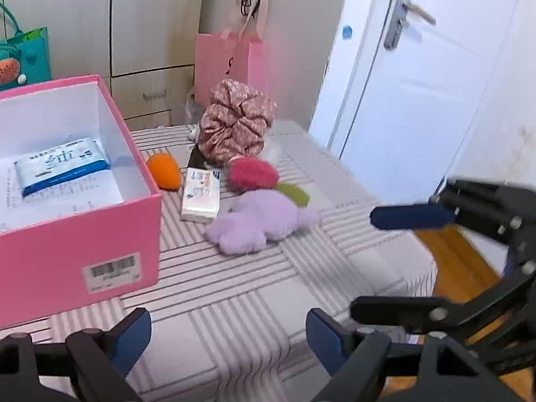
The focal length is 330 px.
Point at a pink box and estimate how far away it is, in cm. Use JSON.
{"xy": [43, 264], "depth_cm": 22.1}
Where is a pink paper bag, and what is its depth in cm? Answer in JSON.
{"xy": [228, 65], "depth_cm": 91.3}
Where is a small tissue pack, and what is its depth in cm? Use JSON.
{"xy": [200, 195], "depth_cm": 38.2}
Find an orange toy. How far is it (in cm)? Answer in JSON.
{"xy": [164, 172], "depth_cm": 39.5}
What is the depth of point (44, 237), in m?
0.21
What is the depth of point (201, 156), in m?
0.46
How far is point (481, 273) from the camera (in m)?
1.26
